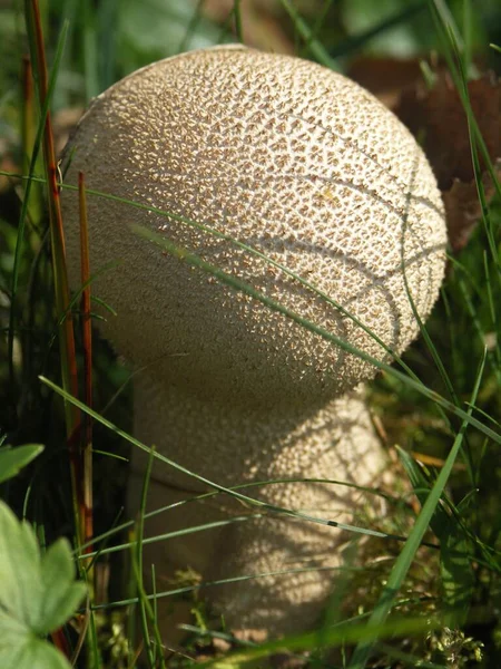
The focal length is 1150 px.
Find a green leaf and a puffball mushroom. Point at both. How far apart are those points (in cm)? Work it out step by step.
Green leaf: at (449, 548), depth ≈ 19.8 cm
Puffball mushroom: at (223, 337), depth ≈ 19.0 cm
Difference in the image plane ≈ 5.3 cm
Depth difference = 19.8 - 19.0 = 0.8 cm
Straight-line distance = sqrt(difference in the image plane^2 + depth difference^2) = sqrt(5.3^2 + 0.8^2) = 5.4 cm
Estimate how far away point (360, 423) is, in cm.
23.3
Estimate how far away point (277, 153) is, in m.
0.190
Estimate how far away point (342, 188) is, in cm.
19.1
